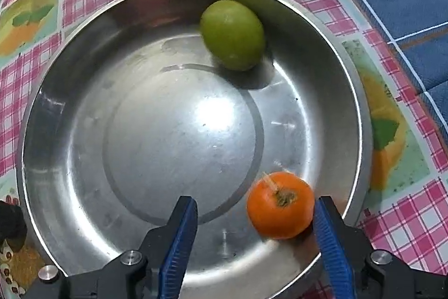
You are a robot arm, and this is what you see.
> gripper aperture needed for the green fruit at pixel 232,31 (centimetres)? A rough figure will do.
4 cm
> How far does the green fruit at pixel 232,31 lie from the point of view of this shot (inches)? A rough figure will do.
7 in
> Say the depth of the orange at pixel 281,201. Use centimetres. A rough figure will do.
14 cm
